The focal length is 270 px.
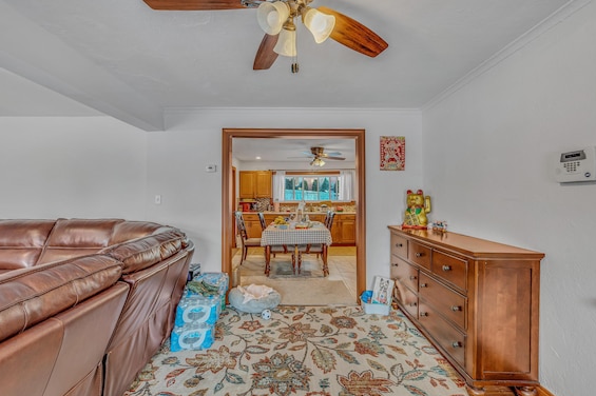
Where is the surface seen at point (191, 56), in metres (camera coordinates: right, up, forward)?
(-0.80, 1.06, 2.08)

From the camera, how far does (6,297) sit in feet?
2.70

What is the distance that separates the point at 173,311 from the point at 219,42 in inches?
82.8

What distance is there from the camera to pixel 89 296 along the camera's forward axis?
1.11 metres

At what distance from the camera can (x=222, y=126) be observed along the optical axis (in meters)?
3.22

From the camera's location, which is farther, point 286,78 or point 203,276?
point 203,276

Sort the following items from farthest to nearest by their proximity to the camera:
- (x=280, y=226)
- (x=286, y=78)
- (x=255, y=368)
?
1. (x=280, y=226)
2. (x=286, y=78)
3. (x=255, y=368)

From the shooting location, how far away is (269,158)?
7294mm

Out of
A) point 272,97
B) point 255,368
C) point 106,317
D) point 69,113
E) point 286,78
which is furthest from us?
point 69,113

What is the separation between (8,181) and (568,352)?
570 cm

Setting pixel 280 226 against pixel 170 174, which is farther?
pixel 280 226

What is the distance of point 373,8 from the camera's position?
1.56m

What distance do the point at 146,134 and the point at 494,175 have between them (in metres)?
3.64

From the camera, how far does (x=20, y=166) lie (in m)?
3.55

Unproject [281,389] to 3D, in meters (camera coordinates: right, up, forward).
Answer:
(-0.11, -1.25, 1.71)

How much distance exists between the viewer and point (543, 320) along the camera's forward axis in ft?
5.21

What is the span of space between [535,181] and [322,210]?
567 centimetres

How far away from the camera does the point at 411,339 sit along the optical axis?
2303 mm

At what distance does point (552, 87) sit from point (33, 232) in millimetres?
4369

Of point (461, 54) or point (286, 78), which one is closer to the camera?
point (461, 54)

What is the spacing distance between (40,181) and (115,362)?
3.24 metres

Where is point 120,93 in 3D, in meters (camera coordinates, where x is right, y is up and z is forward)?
(-1.61, 0.95, 2.52)

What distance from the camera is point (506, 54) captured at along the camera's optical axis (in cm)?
192
